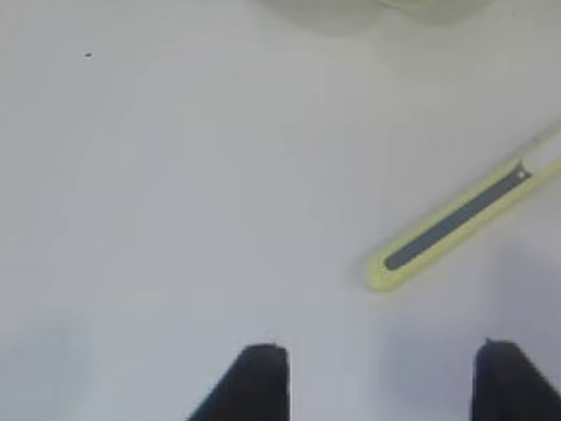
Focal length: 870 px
Q1. In the actual world, the point at column 151, row 393 is how far from the point at column 124, row 38, in mm? Tell me briefly.
A1. Roughly 162mm in a straight line.

Q2. In this picture, how far from the camera is the point at column 124, row 38, in mm? Tell me briefly.
A2. I'd say 396mm.

Q3. Along the viewing direction, how far away is the point at column 342, row 214, in mm? Tell me briefly.
A3. 354mm or so.

Q4. Please report the distance between the lens and the point at column 484, row 32. (Unit: mm) Tell me briefly.
A4. 391mm or so.

Q5. Depth to the point at column 307, row 239, please. (Unit: mm) Tell me briefly.
A5. Maybe 350mm.

Q6. Depth of the point at column 151, row 393 from the viewer, in mm? Tell me briefly.
A6. It's roughly 326mm from the lens.

Q7. Find the distance between the point at column 307, row 239 and the point at column 342, row 214. (Unit: mm) Tell me briefly.
A7. Around 18mm.

Q8. Looking at this photo, what's the depth of the point at column 181, row 244, in mm? Tell me briefly.
A8. The camera is 351mm from the point at column 181, row 244.

